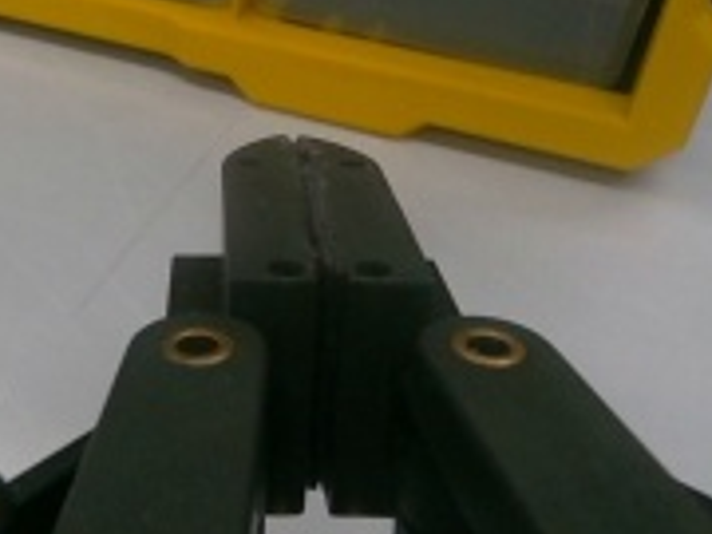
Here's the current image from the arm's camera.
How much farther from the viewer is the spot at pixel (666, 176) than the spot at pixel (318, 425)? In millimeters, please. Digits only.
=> 189
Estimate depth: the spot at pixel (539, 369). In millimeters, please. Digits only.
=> 76
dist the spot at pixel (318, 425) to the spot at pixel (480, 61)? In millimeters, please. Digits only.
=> 193
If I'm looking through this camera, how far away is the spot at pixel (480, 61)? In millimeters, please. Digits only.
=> 261
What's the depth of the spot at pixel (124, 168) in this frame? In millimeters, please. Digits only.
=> 248
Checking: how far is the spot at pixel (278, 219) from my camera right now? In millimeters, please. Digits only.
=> 93
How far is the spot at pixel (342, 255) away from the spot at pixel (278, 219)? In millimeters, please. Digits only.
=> 10
